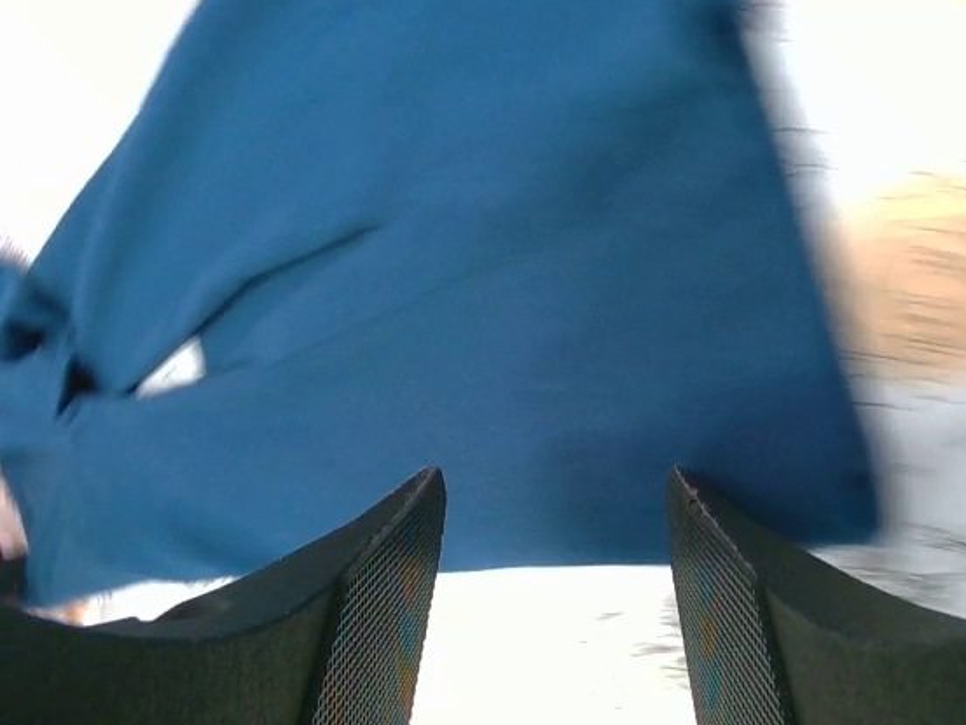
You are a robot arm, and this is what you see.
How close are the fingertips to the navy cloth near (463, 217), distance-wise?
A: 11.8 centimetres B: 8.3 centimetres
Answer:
B
